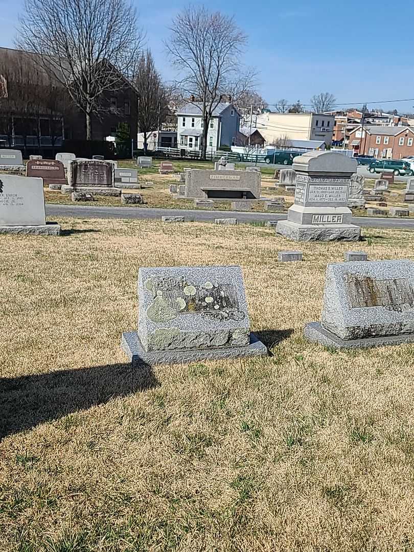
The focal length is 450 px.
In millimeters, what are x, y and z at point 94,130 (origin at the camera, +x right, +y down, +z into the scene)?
(-11648, -15029, 46719)

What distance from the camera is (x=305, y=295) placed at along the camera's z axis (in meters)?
7.01

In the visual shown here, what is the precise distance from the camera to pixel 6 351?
180 inches

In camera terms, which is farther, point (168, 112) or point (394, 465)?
point (168, 112)

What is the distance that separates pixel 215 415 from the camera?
3633 mm

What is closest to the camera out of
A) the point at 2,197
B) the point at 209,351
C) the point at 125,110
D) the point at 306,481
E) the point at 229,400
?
the point at 306,481

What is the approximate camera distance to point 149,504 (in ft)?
8.89

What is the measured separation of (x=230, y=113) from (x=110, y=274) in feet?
234

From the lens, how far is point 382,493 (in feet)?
9.41

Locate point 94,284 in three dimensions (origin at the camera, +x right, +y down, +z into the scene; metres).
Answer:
(-1.76, 0.14, 7.06)

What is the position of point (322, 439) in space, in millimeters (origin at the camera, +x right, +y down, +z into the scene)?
(867, 1232, 3398)

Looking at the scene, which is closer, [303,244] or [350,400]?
[350,400]

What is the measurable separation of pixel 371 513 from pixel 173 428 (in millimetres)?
1462

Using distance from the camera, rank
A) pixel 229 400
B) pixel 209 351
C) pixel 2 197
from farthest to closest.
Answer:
pixel 2 197, pixel 209 351, pixel 229 400

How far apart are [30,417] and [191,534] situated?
162 centimetres

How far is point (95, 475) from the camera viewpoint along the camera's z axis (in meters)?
2.92

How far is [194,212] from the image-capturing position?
17.3 m

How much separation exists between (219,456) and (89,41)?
44.1 metres

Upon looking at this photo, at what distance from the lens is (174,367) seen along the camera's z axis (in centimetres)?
437

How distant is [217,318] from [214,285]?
0.35 metres

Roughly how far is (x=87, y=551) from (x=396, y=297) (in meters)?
4.12

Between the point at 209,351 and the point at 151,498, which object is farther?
the point at 209,351

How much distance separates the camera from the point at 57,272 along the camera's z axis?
7.68 meters
